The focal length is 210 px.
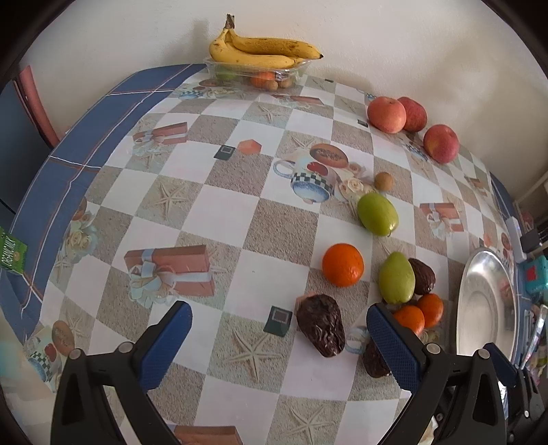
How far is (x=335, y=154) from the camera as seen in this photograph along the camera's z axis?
9.96 inches

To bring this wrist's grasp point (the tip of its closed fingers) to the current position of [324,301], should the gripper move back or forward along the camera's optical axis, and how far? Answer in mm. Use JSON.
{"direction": "forward", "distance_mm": 24}

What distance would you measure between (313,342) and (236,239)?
115 mm

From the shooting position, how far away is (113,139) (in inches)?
9.27

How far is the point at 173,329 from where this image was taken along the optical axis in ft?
0.277

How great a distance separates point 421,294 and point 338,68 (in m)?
0.459

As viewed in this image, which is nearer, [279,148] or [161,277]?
[161,277]

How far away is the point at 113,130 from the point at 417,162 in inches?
20.53

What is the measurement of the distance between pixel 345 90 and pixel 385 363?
0.478m

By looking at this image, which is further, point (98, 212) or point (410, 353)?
point (98, 212)

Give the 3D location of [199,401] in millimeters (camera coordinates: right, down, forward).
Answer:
(-67, 138, 133)

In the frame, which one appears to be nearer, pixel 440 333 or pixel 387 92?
pixel 440 333

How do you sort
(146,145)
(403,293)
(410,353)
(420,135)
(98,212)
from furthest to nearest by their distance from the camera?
(420,135)
(146,145)
(98,212)
(403,293)
(410,353)

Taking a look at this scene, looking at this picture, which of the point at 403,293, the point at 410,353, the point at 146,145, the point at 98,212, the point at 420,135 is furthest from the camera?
the point at 420,135

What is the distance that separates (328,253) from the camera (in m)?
0.175

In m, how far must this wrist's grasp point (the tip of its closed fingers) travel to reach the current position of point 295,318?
0.056

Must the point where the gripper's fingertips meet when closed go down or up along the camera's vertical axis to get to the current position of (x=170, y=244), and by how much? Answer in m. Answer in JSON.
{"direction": "up", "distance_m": 0.031}

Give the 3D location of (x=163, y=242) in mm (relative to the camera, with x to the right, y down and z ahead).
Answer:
(-112, 1, 186)

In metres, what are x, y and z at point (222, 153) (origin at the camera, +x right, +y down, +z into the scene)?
(-0.067, -0.106, 0.233)

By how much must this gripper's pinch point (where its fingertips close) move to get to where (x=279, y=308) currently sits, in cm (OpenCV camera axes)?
(0.2, 2.4, 4.4)

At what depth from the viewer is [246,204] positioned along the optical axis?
21.3 cm

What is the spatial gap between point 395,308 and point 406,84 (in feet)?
1.525

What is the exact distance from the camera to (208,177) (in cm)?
22.0

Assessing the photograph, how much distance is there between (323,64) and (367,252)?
1.367 feet

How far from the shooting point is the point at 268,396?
14.4 centimetres

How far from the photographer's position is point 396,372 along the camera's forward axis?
2.71 inches

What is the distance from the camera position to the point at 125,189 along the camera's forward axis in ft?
0.666
